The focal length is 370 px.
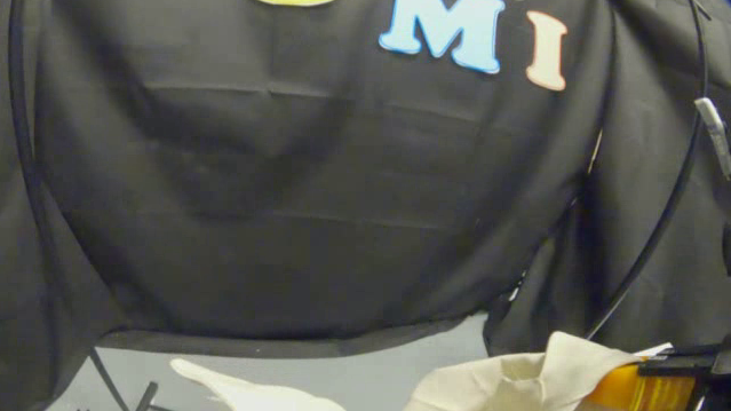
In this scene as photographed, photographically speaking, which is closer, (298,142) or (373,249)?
(298,142)

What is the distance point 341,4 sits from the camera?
84.1 centimetres

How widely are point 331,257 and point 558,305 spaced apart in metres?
0.967

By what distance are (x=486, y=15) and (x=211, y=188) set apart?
1.025 meters

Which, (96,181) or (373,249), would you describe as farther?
(373,249)

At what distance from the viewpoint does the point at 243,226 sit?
1.019 m

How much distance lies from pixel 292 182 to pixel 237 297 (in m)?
0.494

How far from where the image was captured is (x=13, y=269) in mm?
597

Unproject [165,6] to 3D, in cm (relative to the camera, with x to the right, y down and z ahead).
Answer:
(-45.7, -60.4, 70.3)

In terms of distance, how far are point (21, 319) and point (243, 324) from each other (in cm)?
77.7

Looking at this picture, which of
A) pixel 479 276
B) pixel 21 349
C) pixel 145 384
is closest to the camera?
pixel 21 349

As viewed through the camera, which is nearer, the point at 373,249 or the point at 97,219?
the point at 97,219

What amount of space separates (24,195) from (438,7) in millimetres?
1286

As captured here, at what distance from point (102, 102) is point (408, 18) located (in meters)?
0.871

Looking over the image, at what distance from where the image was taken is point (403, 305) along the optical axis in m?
1.351

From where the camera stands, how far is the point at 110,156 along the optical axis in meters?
0.815

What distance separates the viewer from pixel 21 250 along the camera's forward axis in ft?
2.060

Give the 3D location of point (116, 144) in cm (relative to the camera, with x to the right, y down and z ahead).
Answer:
(-65.6, -20.9, 80.9)

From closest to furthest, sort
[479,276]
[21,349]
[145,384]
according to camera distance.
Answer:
[21,349], [145,384], [479,276]

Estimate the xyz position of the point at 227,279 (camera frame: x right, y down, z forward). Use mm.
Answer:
(-442, 272, 1091)

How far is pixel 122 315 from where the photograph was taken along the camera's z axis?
3.465 feet

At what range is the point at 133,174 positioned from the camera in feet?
2.825

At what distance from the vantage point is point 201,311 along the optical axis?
112.8 centimetres
